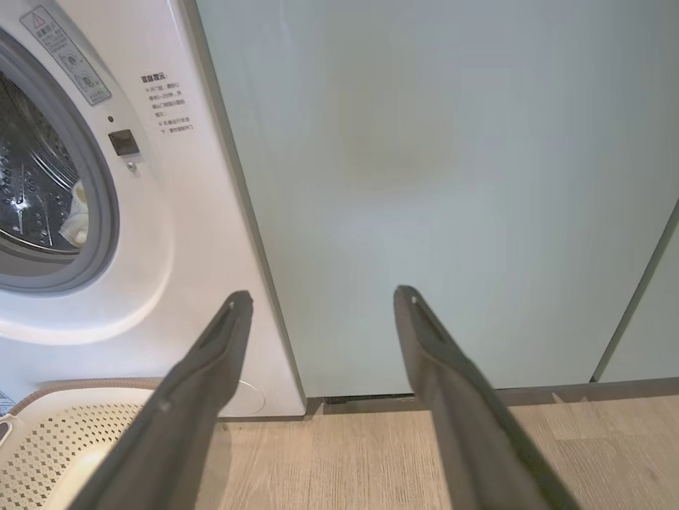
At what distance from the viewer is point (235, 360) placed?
8.7 cm

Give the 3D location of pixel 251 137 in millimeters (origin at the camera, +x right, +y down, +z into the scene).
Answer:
(-76, -102, 294)

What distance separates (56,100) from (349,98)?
0.256 m

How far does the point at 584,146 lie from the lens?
0.306 m

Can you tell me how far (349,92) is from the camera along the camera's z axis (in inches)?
10.86

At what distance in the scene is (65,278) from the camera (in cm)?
41.1

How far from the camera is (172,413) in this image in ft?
0.212

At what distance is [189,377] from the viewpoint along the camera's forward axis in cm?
7.3

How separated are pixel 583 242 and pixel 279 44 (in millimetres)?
348

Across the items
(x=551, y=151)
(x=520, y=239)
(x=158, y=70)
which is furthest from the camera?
(x=520, y=239)

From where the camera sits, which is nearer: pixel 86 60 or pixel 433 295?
pixel 86 60

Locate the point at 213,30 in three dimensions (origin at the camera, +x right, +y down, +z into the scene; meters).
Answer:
(-0.094, -0.167, 0.248)

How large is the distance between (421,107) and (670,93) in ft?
0.670

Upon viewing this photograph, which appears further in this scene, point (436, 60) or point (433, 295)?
point (433, 295)

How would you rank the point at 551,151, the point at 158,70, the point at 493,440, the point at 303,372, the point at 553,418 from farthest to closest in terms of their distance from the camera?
the point at 553,418, the point at 303,372, the point at 551,151, the point at 158,70, the point at 493,440

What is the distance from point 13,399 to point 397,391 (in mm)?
660

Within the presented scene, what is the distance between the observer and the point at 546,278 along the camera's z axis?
390 millimetres

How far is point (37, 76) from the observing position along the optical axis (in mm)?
272

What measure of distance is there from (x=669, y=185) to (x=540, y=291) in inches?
6.07

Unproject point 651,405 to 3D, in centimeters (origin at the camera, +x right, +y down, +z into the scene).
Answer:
(49.6, 23.9, 55.0)

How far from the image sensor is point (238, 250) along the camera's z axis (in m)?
0.360

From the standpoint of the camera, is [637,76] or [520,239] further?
[520,239]

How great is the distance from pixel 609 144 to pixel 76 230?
0.671 m
